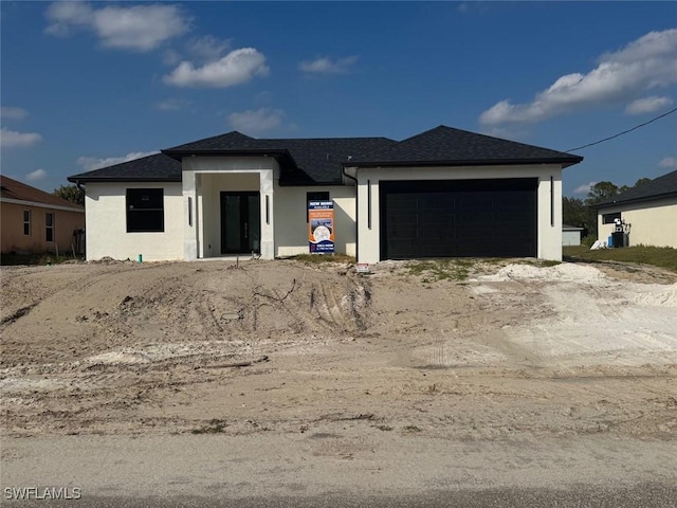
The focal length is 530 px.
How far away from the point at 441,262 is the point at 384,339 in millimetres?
7674

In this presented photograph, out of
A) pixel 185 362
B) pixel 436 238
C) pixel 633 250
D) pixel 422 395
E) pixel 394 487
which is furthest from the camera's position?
pixel 633 250

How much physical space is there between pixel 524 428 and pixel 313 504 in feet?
8.07

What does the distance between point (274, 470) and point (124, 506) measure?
3.87 feet

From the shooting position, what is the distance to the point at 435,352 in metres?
8.58

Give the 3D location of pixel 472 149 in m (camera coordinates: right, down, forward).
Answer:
(4.54, -3.54, 18.09)

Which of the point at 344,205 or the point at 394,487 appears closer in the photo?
the point at 394,487

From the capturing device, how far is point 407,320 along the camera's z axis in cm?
1095

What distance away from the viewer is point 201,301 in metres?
11.6

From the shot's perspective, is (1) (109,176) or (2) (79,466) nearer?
(2) (79,466)

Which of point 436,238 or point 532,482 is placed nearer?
point 532,482

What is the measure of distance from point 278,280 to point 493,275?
6080 millimetres

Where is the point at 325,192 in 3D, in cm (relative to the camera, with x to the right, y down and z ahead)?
(-50, -236, 2031)

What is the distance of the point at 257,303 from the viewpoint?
11.7 m

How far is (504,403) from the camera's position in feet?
19.9

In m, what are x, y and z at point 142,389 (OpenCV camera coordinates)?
(-2.47, 1.71, 6.72)

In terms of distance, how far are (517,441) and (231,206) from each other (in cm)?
1774

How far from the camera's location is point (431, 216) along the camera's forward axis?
17.8 m

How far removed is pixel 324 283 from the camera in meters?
13.4

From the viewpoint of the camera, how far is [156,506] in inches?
156

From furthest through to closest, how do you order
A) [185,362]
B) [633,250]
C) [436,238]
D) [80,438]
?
1. [633,250]
2. [436,238]
3. [185,362]
4. [80,438]

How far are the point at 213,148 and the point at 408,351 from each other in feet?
39.2

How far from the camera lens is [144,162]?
21.4 meters
